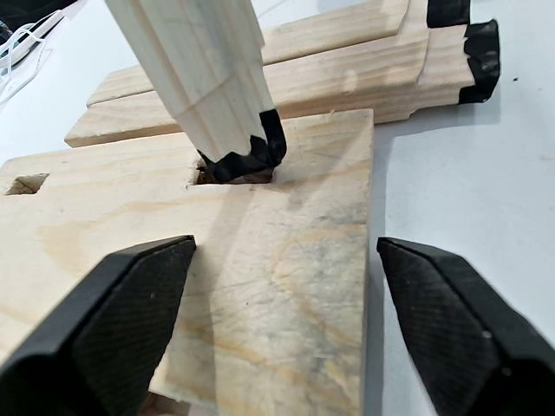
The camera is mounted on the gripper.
est. distance the surface at column 491, row 105 to the surface at column 328, row 267: 11.9 cm
distance from camera to the surface at column 233, row 164: 10.4 cm
estimated depth of the surface at column 159, row 382: 8.5 cm
nearest pick (the surface at column 328, row 267, the surface at column 508, row 137): the surface at column 328, row 267
the surface at column 368, row 111 depth value: 11.8 cm
distance from camera to the surface at column 75, row 249: 11.3 cm
